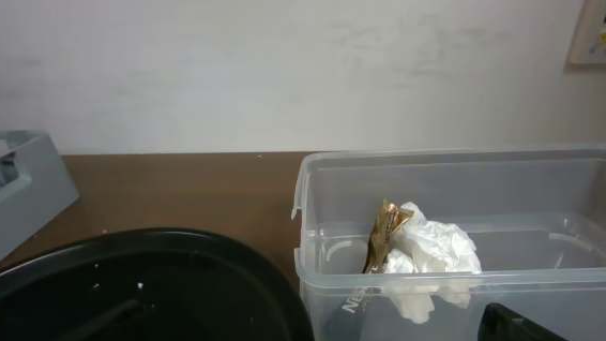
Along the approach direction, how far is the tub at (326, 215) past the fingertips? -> Roughly 0.264 metres.
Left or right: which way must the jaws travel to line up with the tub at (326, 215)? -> Right.
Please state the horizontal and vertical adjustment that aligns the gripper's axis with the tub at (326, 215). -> Right: 0.014 metres, down: 0.110 metres.
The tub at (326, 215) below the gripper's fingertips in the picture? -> No.
